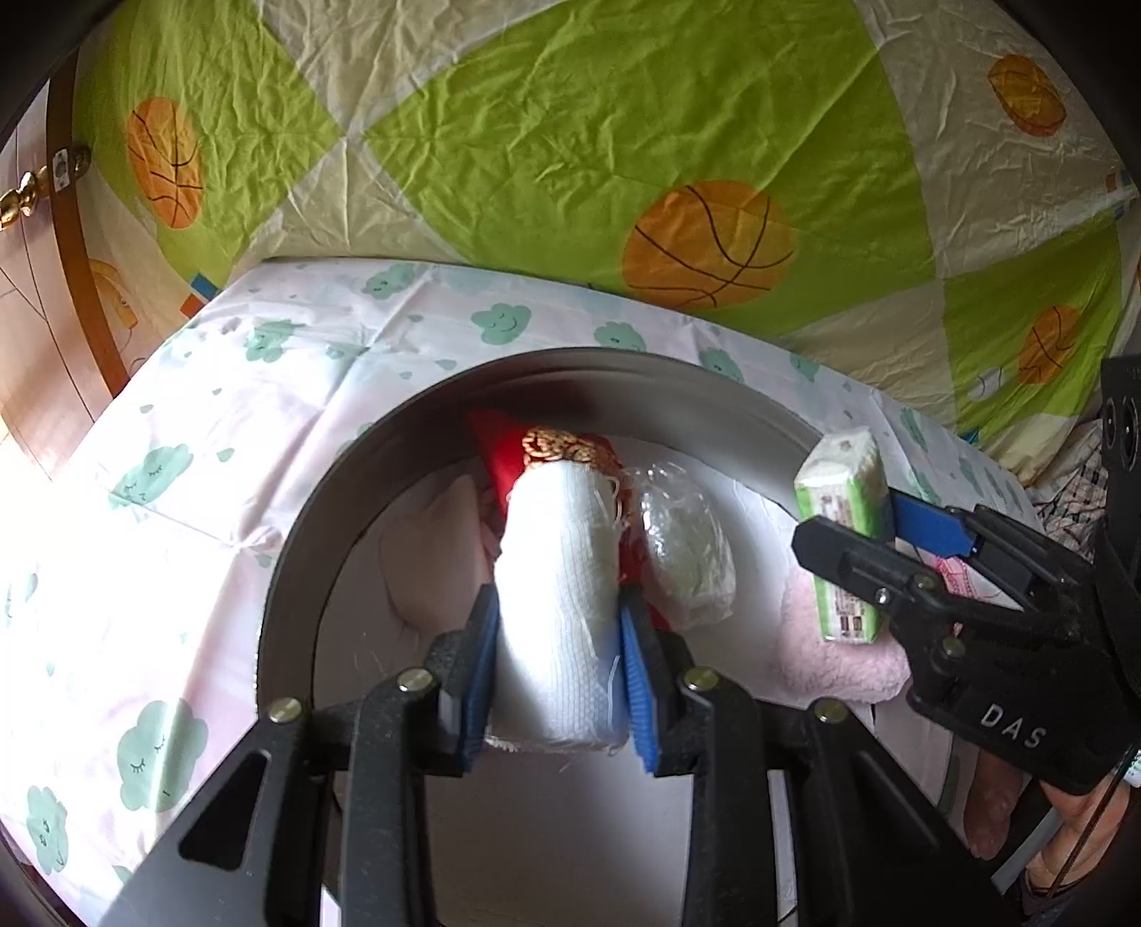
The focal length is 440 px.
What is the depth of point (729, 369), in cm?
35.0
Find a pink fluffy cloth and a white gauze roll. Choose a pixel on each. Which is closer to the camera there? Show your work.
Pink fluffy cloth: at (818, 667), depth ~ 14.8 cm
White gauze roll: at (560, 690), depth ~ 8.8 cm
Comparison: 8.8 < 14.8
Closer: white gauze roll
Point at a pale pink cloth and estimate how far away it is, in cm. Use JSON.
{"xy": [433, 552], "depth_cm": 16.9}
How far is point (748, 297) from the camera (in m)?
0.354
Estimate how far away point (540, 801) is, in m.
0.127
